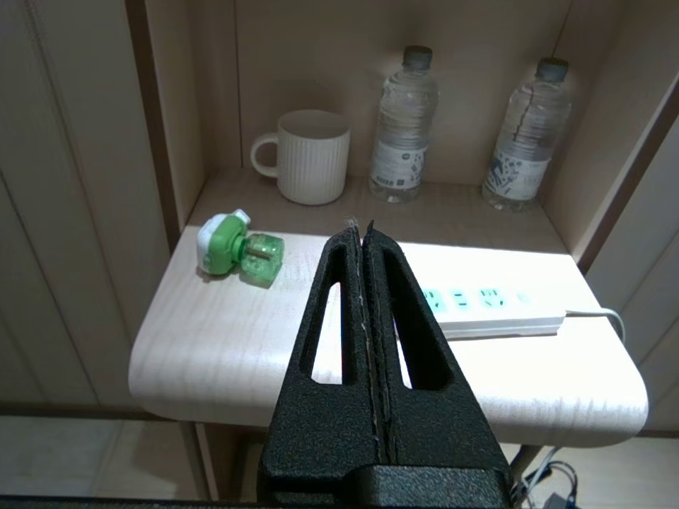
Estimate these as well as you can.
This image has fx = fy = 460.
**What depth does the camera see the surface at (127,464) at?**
Looks like 41.6 in.

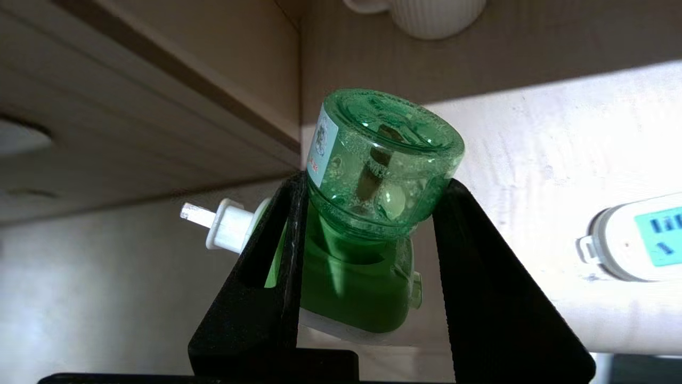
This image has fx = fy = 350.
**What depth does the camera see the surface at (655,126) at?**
Looks like 9.8 in.

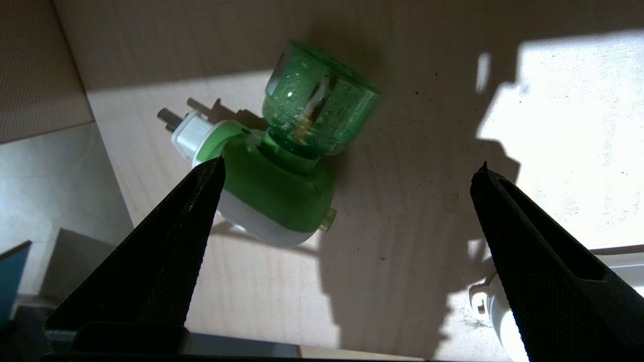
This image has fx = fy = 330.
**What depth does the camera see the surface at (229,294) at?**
Looks like 9.4 in.

